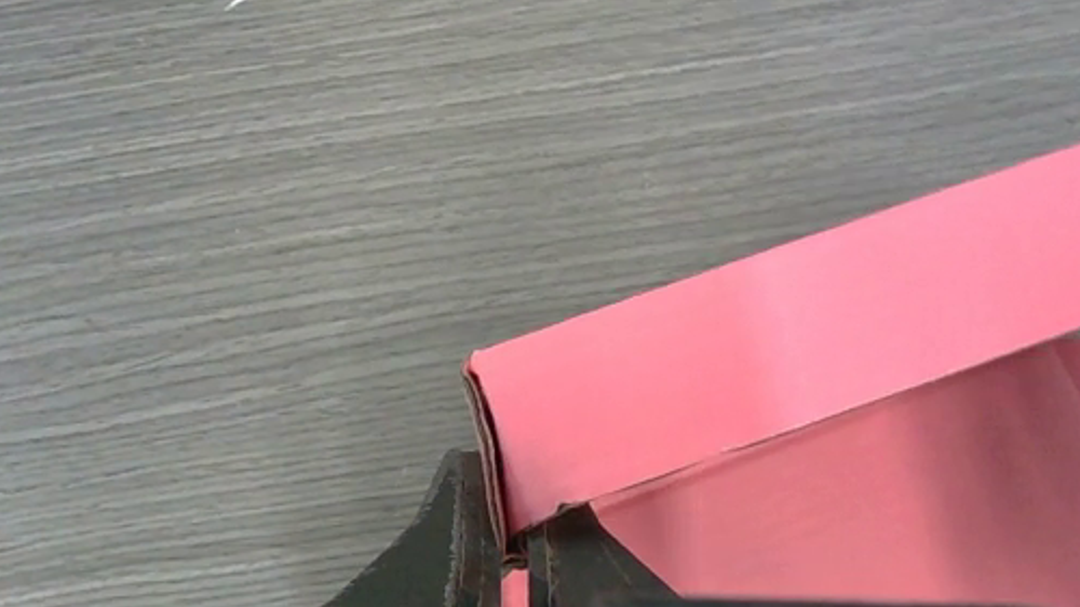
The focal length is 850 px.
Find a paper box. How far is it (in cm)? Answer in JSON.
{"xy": [1027, 454], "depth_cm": 18.1}
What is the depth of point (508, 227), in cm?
20.0
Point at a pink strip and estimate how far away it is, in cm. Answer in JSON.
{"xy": [733, 357], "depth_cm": 10.4}
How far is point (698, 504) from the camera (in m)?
0.181
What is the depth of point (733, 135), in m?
0.204
